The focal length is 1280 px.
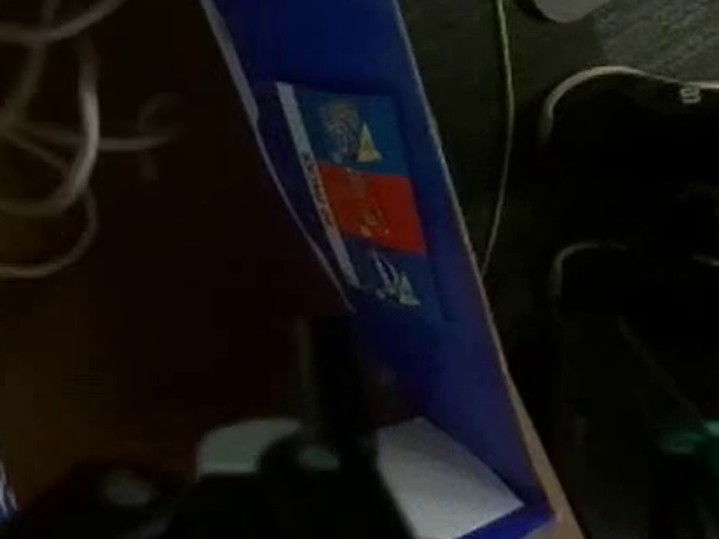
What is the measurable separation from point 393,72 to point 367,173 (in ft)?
0.131

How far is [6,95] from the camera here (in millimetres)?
537

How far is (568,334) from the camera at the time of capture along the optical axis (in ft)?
4.884

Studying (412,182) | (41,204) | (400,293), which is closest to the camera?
(412,182)

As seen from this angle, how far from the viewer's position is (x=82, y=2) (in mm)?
541

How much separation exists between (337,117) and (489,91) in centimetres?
104.7

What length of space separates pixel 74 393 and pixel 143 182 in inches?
4.04

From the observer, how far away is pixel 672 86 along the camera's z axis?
1492 millimetres

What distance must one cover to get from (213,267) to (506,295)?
3.046ft

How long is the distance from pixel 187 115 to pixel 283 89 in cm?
17.0

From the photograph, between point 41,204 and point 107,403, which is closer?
point 41,204

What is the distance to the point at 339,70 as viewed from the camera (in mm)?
386

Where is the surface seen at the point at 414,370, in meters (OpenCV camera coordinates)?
(0.019, 0.036, 0.461)

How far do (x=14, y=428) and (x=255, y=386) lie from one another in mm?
116

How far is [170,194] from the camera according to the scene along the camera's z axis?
1.890 ft

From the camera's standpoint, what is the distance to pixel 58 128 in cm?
54.8

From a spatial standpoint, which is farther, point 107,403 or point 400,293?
point 107,403

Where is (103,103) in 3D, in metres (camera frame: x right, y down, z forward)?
(-0.113, -0.073, 0.555)

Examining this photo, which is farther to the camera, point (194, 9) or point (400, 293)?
point (194, 9)

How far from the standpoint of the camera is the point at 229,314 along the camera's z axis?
0.601m

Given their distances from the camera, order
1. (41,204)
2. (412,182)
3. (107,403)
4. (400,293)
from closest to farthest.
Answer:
(412,182) < (400,293) < (41,204) < (107,403)

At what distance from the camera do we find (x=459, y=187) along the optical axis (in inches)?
56.42

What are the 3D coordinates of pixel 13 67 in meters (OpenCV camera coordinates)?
(-0.149, -0.087, 0.534)
